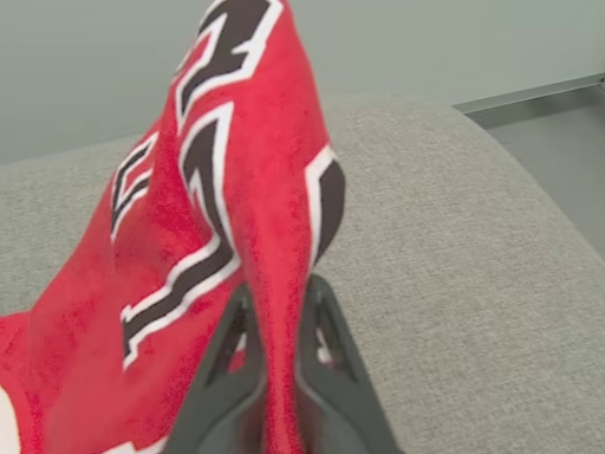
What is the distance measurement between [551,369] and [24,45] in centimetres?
56.3

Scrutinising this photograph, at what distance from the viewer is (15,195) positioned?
339 mm

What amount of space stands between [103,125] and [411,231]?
473mm

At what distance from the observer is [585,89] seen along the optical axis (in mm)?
819

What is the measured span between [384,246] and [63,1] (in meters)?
0.442

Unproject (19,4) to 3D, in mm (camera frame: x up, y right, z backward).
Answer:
(215, -273, -551)

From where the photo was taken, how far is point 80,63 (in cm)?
60.9

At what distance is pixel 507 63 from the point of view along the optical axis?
76.7 cm

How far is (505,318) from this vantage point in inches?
10.71

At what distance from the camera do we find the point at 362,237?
1.010ft

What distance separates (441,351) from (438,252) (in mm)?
61

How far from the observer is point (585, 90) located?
81.9 cm

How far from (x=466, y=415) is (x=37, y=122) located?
0.577 metres

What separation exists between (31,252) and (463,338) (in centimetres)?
22.2

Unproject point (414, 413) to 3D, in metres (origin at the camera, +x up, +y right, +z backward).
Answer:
(-0.076, 0.045, -0.238)

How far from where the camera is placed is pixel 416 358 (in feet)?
0.840

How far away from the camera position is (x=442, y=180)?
1.130 feet

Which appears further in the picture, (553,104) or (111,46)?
(553,104)

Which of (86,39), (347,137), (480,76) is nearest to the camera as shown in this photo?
(347,137)

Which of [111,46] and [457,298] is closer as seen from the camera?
[457,298]

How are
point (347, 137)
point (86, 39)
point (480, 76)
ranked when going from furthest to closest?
point (480, 76) → point (86, 39) → point (347, 137)

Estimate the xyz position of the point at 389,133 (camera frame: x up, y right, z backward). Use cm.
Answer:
(6.0, 5.5, -37.9)
